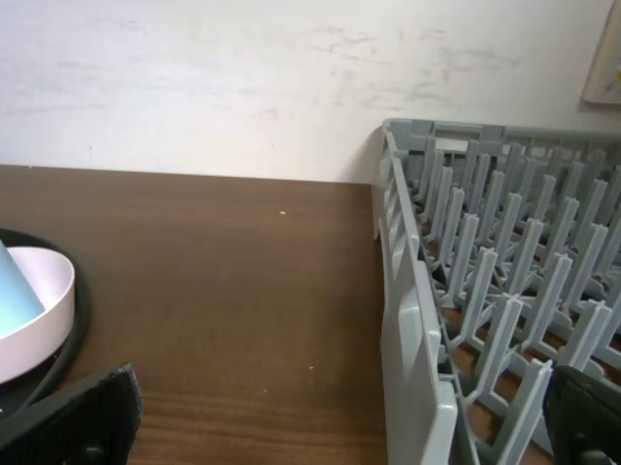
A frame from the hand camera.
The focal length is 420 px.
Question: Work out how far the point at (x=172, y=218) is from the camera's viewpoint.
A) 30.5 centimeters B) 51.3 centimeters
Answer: B

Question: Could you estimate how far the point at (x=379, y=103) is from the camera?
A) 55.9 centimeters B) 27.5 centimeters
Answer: A

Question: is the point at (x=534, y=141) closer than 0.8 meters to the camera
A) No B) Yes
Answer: B

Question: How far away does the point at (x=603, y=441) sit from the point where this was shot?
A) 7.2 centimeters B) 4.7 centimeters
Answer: A

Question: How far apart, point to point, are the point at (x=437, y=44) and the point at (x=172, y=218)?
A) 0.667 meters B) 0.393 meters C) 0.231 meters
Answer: B

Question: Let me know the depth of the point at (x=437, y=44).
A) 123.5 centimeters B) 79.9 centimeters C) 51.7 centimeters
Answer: C

